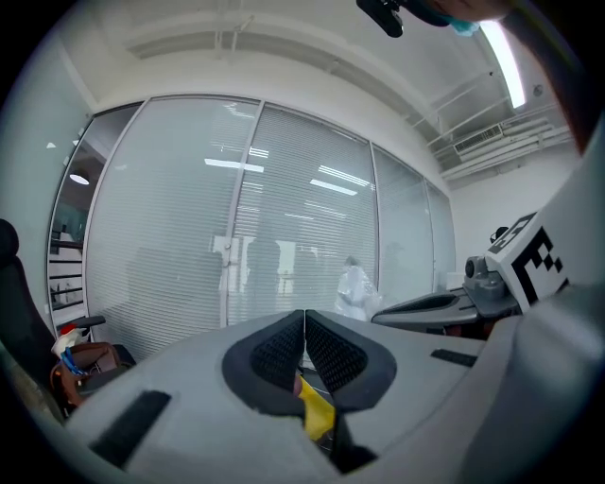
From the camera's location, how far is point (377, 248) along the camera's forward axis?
1.05 meters

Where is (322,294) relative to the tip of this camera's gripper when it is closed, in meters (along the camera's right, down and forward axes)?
(0.114, 0.290, 0.748)

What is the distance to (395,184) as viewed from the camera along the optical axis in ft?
4.07

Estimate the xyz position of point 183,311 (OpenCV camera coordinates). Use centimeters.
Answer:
(-64.0, 38.4, 58.2)

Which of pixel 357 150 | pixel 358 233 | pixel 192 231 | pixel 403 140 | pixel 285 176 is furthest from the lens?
pixel 403 140

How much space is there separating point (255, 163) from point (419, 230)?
1.69 metres

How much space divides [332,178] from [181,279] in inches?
44.84

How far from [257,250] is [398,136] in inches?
88.19

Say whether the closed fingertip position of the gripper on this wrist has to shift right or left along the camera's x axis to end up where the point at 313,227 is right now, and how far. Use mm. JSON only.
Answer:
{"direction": "right", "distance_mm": 54}

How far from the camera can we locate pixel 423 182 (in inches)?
59.78

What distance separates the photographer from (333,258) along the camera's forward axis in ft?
2.98

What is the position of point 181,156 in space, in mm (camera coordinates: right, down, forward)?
(-742, -508, 630)

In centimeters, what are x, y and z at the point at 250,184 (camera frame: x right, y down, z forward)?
(-31.3, -32.4, 77.7)

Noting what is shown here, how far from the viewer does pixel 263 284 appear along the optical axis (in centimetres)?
74.7

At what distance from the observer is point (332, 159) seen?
1.00 metres

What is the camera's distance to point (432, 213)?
1495mm

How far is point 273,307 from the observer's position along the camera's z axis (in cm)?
75.1

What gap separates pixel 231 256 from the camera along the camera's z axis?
2.312 feet

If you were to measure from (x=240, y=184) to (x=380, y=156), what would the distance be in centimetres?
134.3

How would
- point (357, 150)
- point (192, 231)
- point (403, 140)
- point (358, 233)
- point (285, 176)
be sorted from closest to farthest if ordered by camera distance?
point (192, 231) → point (285, 176) → point (358, 233) → point (357, 150) → point (403, 140)

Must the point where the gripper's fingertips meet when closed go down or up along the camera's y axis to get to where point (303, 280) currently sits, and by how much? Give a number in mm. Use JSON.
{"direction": "down", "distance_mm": 187}

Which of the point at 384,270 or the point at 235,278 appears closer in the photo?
the point at 235,278

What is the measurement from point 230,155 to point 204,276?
723mm

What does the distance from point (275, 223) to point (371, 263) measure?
0.76m

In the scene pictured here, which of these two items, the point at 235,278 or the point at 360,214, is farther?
the point at 360,214

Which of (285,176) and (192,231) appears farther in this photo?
(285,176)

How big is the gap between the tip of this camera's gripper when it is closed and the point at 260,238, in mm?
706
